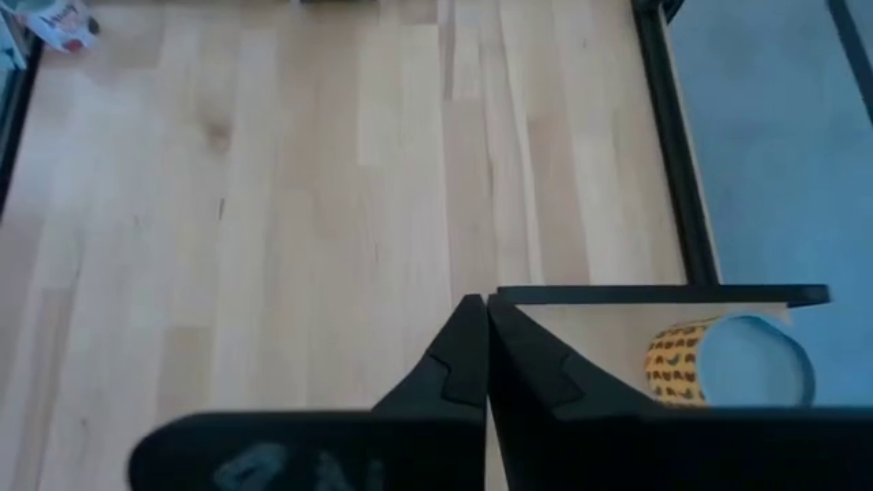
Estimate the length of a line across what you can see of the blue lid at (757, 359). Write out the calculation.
Physical size ≈ 5.9 cm
Edge pixels: (697, 359), (808, 359)
Size in the image = 808 − 697 = 111 px
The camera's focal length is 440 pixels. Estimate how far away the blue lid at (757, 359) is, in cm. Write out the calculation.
Depth = focal length × physical size ÷ size in the image = 440 × 5.9 ÷ 111 = 23.4 cm
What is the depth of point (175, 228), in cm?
46.0
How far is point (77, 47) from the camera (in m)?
0.518
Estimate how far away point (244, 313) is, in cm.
43.6
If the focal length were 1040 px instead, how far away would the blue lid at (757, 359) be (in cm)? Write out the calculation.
Depth = focal length × physical size ÷ size in the image = 1040 × 5.9 ÷ 111 = 55.3 cm
